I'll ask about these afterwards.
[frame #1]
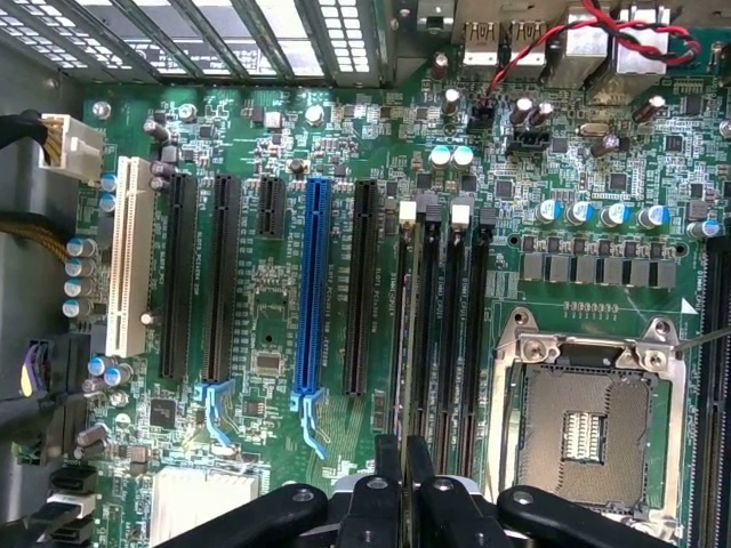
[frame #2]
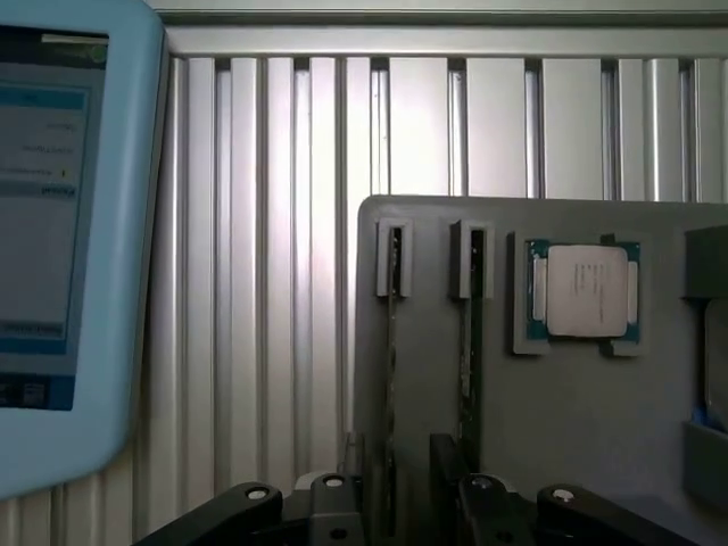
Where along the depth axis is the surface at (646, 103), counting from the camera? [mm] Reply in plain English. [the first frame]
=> Seen from the camera, the surface at (646, 103) lies at a depth of 175 millimeters.
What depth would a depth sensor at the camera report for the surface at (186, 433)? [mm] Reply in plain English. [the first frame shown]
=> The scene depth at the surface at (186, 433) is 203 millimeters.
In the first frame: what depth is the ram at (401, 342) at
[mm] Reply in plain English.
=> The distance between the lens and the ram at (401, 342) is 192 millimeters.
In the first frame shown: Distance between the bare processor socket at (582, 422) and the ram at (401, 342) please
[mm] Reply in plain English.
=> The 3D distance between the bare processor socket at (582, 422) and the ram at (401, 342) comes to 82 millimeters.
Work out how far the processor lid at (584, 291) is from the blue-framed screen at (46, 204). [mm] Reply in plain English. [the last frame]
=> The real-world distance between the processor lid at (584, 291) and the blue-framed screen at (46, 204) is approximately 244 millimeters.
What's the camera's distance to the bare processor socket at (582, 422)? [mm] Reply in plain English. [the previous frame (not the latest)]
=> The distance from the camera to the bare processor socket at (582, 422) comes out to 185 millimeters.
